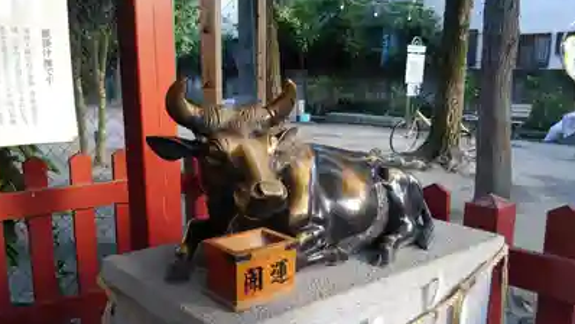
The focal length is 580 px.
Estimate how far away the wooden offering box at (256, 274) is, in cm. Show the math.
Opposite edges: (206, 269), (296, 269)
Physical size ≈ 20.5 cm
Apparent size = 296 - 206 = 90 px
Distance = focal length · physical size / apparent size = 580 · 20.5 / 90 = 132.1 cm
